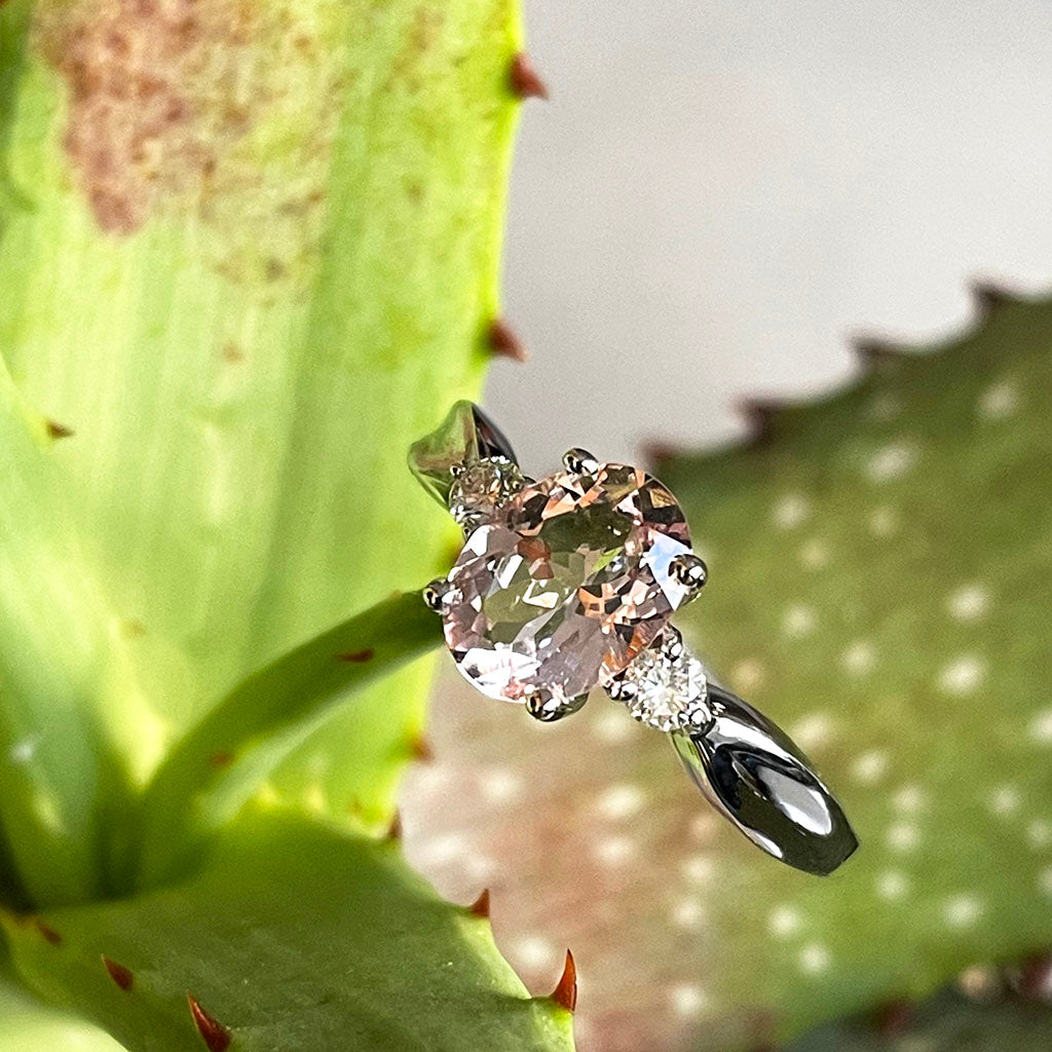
- How far off is the pale pink gemstone @ (565, 584) from the small accent diamond @ (665, 689)? [centimetres]
- 0.4 cm
- From the camera, how far is the green succulent leaf @ (269, 726)? [centimetres]
- 7.0 cm
- Estimate the distance between the camera and the reddish leaf thorn @ (567, 986). [centimetres]
- 6.3 cm
- For this image, determine the depth of the prong setting @ (552, 705). [centimetres]
- 6.1 cm
- Of the two, pixel (398, 694) and the pale pink gemstone, which is closest to the camera?
- the pale pink gemstone
- Given pixel (892, 775) and the small accent diamond @ (665, 689), return the one closer to the camera.
- the small accent diamond @ (665, 689)
- What depth would a depth sensor at the camera report for pixel (237, 333)? [centimetres]
- 7.6 cm
- Measure how far the prong setting @ (552, 705) and the green succulent leaf @ (269, 726) are from each other. [centimetres]
- 1.3 cm
